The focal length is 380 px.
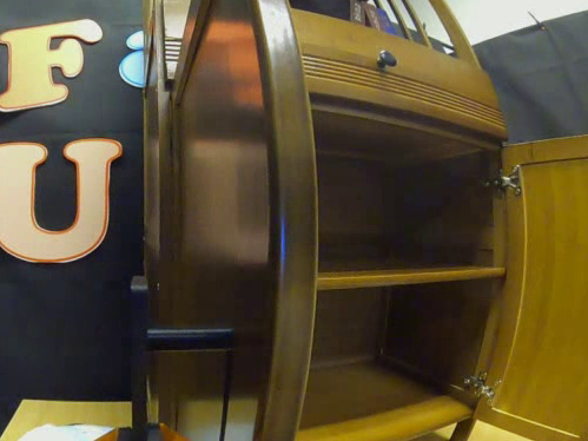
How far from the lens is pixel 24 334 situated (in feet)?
1.707

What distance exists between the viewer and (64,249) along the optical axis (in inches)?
22.04

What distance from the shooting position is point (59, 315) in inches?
21.67

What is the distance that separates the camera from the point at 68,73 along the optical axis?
1.908 feet

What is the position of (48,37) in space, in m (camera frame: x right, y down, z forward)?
(-0.432, -0.443, 0.558)

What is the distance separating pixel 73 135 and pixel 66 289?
0.326 m

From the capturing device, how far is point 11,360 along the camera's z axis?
506mm

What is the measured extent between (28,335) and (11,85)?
56.0cm

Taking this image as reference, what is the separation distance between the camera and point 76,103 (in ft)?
1.912

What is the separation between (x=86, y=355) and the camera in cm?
56.5

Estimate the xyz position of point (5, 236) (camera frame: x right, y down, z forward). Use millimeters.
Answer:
(-493, 22, 512)

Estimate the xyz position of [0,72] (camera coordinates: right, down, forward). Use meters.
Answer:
(-0.526, -0.362, 0.522)

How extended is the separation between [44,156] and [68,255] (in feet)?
0.695

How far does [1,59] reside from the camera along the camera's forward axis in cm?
52.3

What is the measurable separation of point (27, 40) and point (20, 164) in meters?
0.313

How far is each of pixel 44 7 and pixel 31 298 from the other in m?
0.704

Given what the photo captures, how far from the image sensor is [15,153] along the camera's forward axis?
0.521m
